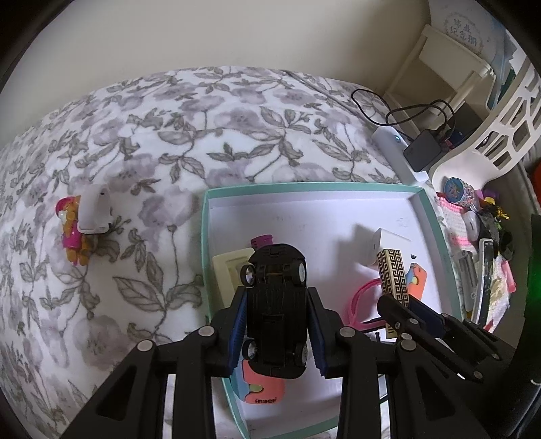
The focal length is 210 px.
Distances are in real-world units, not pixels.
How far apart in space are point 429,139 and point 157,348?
0.349m

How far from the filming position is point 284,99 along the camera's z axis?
290 millimetres

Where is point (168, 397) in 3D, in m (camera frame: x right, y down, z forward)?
(-0.096, 0.146, 0.129)

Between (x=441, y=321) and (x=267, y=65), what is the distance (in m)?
0.516

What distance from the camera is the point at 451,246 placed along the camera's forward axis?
0.845 ft

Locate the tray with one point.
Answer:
(436,216)

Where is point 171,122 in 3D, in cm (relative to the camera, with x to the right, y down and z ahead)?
(-14.2, -15.9, 23.1)

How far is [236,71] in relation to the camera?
30.9 cm

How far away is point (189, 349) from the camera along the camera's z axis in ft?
0.209

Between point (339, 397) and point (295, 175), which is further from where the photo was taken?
point (295, 175)

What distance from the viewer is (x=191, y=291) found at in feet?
0.559

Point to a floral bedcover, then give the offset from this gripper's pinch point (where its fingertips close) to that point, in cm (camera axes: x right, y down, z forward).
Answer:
(203, 135), offset (-8.7, -16.1, 9.5)

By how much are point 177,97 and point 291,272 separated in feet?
1.091

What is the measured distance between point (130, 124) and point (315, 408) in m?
0.422

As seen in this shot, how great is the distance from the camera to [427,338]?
3.11 inches

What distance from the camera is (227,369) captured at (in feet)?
0.207

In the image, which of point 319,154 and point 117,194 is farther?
point 319,154

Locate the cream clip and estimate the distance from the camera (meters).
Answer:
(230, 267), 0.152 meters

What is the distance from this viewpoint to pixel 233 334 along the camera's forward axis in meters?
0.077

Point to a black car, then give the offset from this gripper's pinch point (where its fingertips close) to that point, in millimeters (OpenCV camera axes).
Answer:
(276, 311), offset (1, 2, -30)

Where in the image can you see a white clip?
(95, 209)

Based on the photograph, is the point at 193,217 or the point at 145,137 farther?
the point at 145,137
